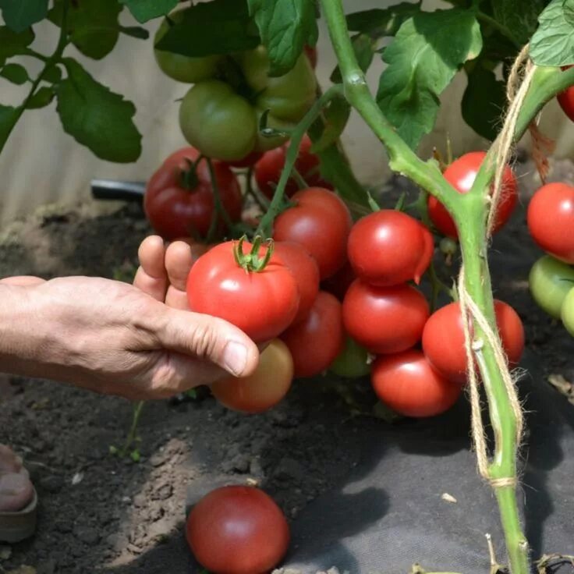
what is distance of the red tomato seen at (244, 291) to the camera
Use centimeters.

88.1 cm

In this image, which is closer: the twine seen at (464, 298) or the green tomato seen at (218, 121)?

The twine

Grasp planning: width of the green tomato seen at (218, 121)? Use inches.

2.7 in

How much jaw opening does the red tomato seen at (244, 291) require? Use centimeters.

7.2 cm

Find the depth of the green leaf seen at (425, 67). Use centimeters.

100.4 cm

